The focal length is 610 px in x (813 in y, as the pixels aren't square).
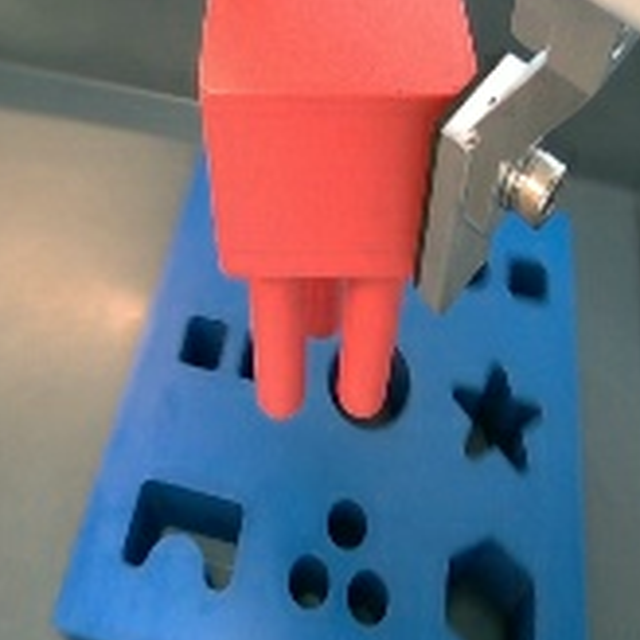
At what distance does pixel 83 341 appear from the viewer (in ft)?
1.238

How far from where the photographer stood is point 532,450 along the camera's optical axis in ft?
0.987

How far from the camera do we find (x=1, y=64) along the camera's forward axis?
484 millimetres

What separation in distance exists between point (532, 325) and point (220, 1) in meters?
0.257

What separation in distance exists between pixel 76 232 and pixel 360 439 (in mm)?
236

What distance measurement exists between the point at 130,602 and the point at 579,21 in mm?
247

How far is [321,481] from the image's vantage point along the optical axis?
0.291 metres

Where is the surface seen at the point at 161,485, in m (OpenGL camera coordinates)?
(-0.076, -0.060, -0.292)

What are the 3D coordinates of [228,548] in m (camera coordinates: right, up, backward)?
(-0.048, -0.090, -0.320)

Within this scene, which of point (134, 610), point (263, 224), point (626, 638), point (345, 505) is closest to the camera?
point (263, 224)

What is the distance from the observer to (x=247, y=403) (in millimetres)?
308

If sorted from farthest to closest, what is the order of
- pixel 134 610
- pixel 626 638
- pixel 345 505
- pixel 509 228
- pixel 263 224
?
pixel 509 228, pixel 626 638, pixel 345 505, pixel 134 610, pixel 263 224

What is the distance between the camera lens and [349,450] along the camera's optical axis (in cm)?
29.8

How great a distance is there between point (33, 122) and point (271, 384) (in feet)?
1.220

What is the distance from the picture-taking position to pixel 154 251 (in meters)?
0.408

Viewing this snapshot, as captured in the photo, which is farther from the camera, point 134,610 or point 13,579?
point 13,579

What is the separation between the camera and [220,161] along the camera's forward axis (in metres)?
0.117

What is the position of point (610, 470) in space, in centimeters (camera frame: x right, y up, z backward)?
(16.8, -6.5, -35.1)

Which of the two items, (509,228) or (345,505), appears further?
(509,228)

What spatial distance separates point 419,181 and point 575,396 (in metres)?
0.229

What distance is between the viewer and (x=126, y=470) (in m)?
0.291

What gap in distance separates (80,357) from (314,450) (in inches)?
6.52
